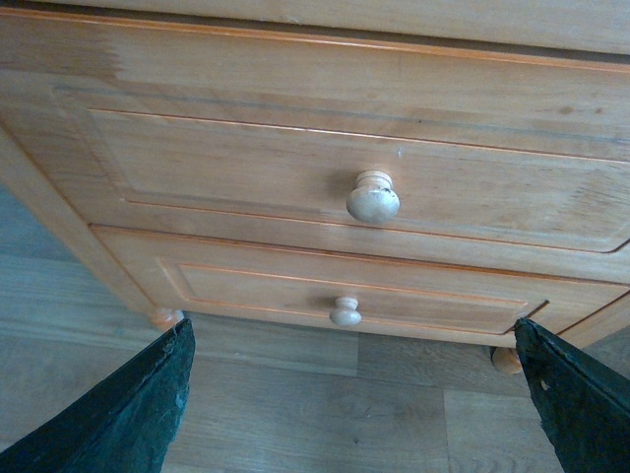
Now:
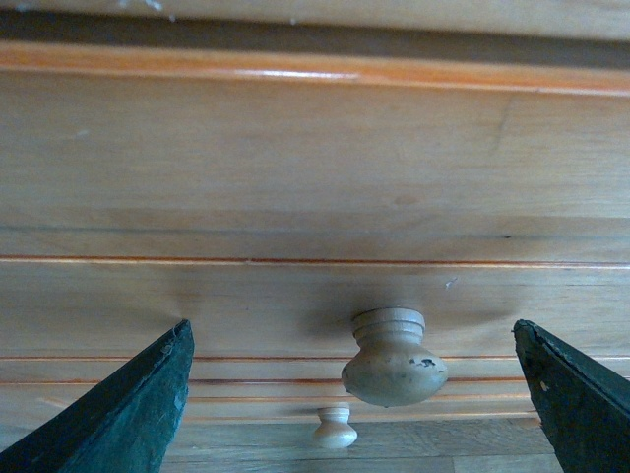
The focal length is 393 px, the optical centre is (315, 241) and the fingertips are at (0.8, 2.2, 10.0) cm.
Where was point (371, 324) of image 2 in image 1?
[364, 177]
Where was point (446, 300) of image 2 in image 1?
[400, 166]
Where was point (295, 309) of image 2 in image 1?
[318, 167]
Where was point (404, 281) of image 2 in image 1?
[377, 148]
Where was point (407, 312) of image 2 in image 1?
[381, 173]
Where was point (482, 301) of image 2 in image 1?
[419, 168]
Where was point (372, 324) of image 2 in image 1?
[364, 177]
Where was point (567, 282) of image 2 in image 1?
[458, 156]
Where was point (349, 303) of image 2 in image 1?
[354, 163]
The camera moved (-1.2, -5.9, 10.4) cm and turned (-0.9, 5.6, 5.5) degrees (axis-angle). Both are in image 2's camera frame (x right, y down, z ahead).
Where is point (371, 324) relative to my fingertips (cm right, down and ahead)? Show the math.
In image 1: (364, 177)
Lens distortion: small
Corrected for the turn = (364, 177) rotated by (0.9, -5.6, -5.5) degrees = (319, 169)
Parallax in y = 169 - 324 = -155 px
Pixels from centre = 169 - 241 = -72 px
Depth = (focal length * move down - pixels from centre * move ahead) / parallax = (393 * (-5.9) - (-72) * 10.4) / (-155) = (-2318.7 - (-748.8)) / (-155) = -1569.9 / (-155) = 10.1 cm
Right of the camera = (x - centre x) * depth / focal length = (371 - 315) * 10.1 / 393 = 1.4 cm
Down from the camera = (y - centre y) * depth / focal length = (324 - 241) * 10.1 / 393 = 2.1 cm
Offset = (right, down, depth) - fingertips = (1.4, 2.1, 10.1) - (0.8, 2.2, 10.0) = (0.6, -0.1, 0.1) cm
Between the fingers? yes
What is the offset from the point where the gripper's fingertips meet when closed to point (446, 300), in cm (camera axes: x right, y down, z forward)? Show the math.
In image 1: (400, 166)
Lens distortion: small
Corrected for the turn = (400, 166) rotated by (0.9, -5.6, -5.5) degrees = (353, 155)
Parallax in y = 155 - 300 = -145 px
Pixels from centre = 155 - 241 = -86 px
Depth = (focal length * move down - pixels from centre * move ahead) / parallax = (393 * (-5.9) - (-86) * 10.4) / (-145) = (-2318.7 - (-894.4)) / (-145) = -1424.3 / (-145) = 9.8 cm
Right of the camera = (x - centre x) * depth / focal length = (446 - 315) * 9.8 / 393 = 3.3 cm
Down from the camera = (y - centre y) * depth / focal length = (300 - 241) * 9.8 / 393 = 1.5 cm
Offset = (right, down, depth) - fingertips = (3.3, 1.5, 9.8) - (0.8, 2.2, 10.0) = (2.5, -0.7, -0.2) cm
Between the fingers? maybe
